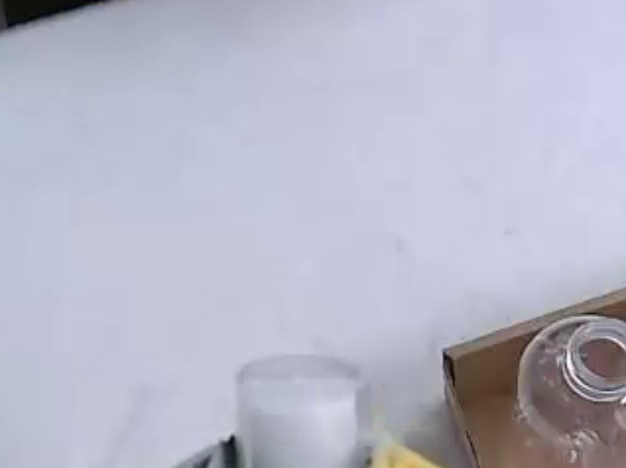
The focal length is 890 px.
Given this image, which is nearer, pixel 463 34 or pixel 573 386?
pixel 573 386

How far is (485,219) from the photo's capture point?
373 mm

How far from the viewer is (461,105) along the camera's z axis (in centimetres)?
39.7

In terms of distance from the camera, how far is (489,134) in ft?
1.278

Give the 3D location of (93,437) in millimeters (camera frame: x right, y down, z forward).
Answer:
(-89, 82, 356)

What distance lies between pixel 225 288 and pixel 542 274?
13.2 centimetres

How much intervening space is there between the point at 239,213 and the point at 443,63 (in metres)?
0.115

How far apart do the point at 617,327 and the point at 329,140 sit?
0.188 m

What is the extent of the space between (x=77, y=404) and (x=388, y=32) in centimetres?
21.7

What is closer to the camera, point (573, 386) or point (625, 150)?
point (573, 386)

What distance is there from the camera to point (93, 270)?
38.9 cm

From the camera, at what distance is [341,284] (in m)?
0.370

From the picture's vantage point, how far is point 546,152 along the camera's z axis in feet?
1.254

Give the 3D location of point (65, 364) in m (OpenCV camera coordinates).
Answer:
(-0.104, 0.055, 0.372)

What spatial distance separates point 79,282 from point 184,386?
0.228 feet

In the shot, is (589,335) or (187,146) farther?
(187,146)

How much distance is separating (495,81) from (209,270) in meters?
0.152

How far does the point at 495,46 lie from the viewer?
0.408m

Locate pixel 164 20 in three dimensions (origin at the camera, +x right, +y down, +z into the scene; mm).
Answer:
(-72, -103, 438)

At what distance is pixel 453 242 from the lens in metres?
0.371

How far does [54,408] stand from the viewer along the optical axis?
36.4cm
